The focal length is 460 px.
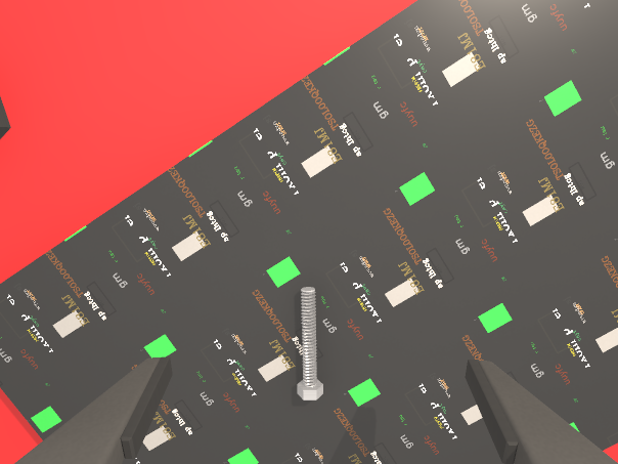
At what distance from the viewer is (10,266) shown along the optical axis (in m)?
0.176

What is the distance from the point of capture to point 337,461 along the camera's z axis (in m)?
0.169

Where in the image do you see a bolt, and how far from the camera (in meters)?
(309,348), 0.155 meters

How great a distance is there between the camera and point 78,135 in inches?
6.53

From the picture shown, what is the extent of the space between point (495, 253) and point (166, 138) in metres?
0.121

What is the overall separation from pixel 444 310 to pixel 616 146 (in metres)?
0.075

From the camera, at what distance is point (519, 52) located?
0.463 feet

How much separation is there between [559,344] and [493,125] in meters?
0.078

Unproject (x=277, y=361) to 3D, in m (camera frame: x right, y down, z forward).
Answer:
(-0.011, 0.045, 0.162)

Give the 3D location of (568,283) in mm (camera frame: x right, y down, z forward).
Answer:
(87, 17, 154)

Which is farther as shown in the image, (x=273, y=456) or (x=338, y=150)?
(x=273, y=456)

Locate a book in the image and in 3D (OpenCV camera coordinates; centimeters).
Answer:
[401,241], at (3.1, 0.3, 15.3)

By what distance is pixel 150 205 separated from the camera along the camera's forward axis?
0.153 metres

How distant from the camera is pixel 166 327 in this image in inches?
6.34

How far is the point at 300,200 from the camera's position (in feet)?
0.497

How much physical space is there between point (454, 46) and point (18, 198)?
0.161 m

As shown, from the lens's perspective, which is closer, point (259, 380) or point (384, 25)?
point (384, 25)

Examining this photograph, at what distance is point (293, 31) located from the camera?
15.7 centimetres

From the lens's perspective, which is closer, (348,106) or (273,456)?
(348,106)
